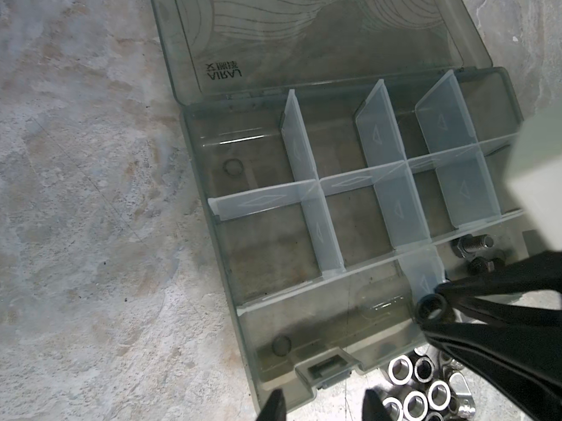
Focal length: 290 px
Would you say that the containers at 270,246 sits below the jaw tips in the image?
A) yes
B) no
B

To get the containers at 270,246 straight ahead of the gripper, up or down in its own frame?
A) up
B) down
B

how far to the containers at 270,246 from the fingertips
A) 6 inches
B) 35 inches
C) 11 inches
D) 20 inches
A

